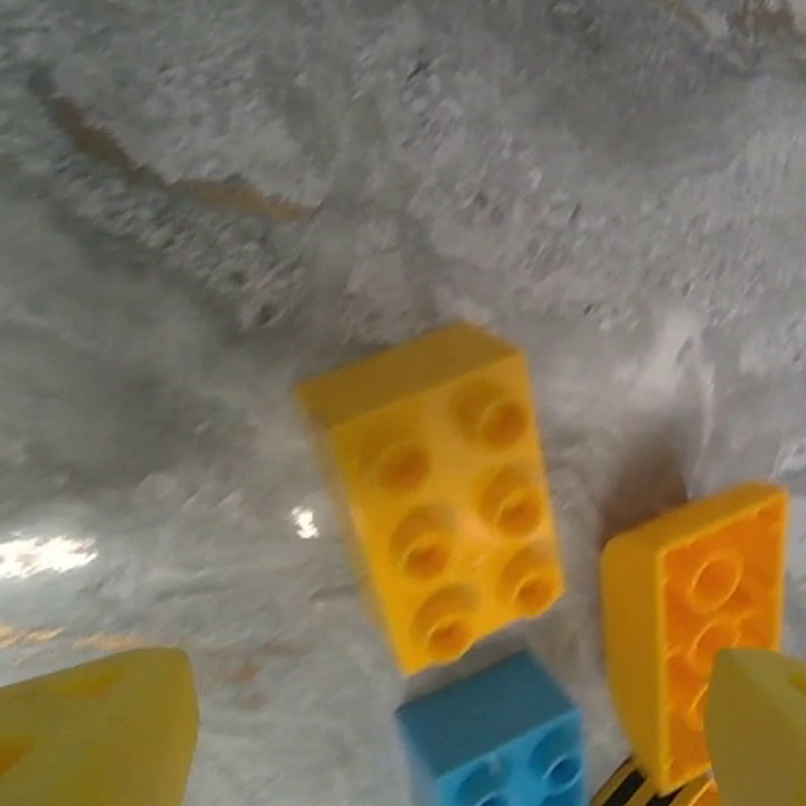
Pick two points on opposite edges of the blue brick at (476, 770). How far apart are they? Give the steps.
True size ≈ 3.3 cm
Edge pixels: (412, 776), (583, 762)
Size in pixels = √((583 - 412)² + (776 - 762)²) = 172 px
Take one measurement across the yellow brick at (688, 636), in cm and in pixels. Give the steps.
True size ≈ 3.7 cm
Edge pixels: (604, 632), (779, 641)
Size in pixels = √((779 - 604)² + (641 - 632)²) = 175 px
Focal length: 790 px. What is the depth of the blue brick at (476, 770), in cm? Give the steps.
Depth = focal length × true size / size in pixels = 790 × 3.3 / 172 = 15.2 cm
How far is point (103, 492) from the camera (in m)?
0.116
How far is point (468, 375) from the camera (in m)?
0.115
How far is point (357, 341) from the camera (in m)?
0.126
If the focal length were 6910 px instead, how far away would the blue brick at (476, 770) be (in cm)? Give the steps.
Depth = focal length × true size / size in pixels = 6910 × 3.3 / 172 = 132.6 cm
